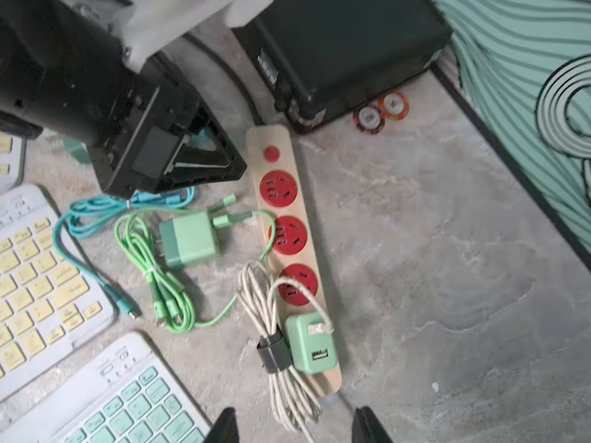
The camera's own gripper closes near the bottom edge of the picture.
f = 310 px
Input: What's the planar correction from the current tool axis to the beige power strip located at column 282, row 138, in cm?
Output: left by 0.9, up by 4.4
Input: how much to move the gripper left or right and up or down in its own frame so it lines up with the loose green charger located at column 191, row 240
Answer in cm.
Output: left by 9.1, down by 2.8
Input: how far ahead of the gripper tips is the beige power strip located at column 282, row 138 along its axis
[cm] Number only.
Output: 27.2
